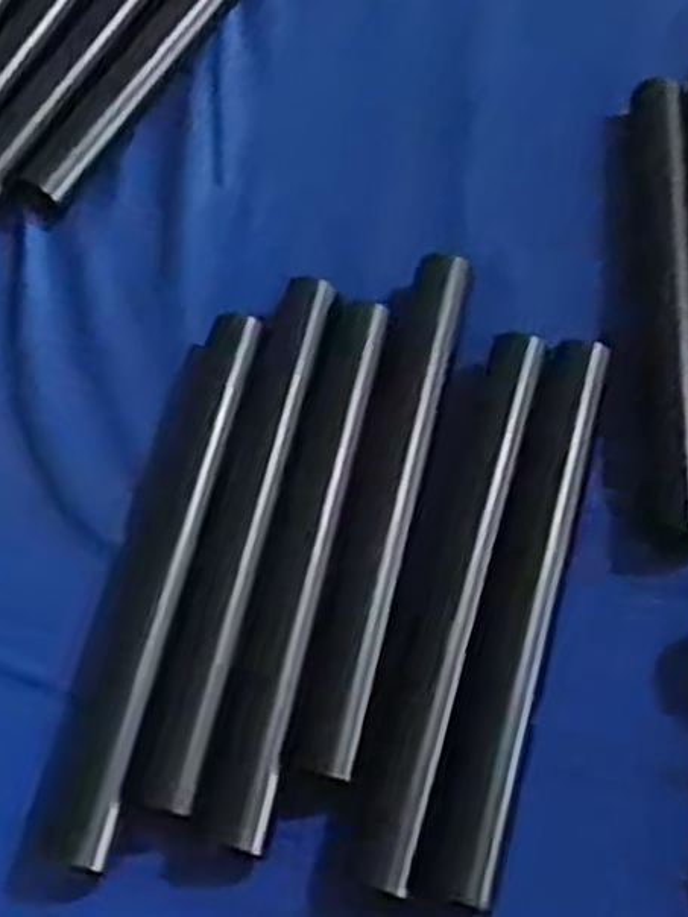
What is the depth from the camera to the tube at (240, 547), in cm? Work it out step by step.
Edges: (305, 278), (155, 809)
True size across the line of sight ~ 21.2 cm
Size in pixels = sqrt((305 - 155)**2 + (809 - 278)**2) = 552 px
Focal length ~ 1170 px
Distance = focal length * true size / size in pixels = 1170 * 21.2 / 552 = 44.9 cm
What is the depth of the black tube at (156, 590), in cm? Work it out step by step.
Edges: (223, 314), (61, 865)
True size across the line of sight ~ 21.9 cm
Size in pixels = sqrt((223 - 61)**2 + (865 - 314)**2) = 574 px
Distance = focal length * true size / size in pixels = 1170 * 21.9 / 574 = 44.6 cm
